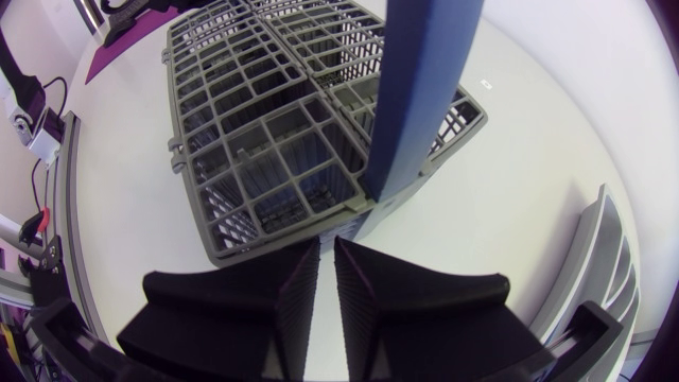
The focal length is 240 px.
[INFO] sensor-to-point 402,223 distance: 204mm.
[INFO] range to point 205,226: 89mm.
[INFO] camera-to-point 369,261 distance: 70mm.
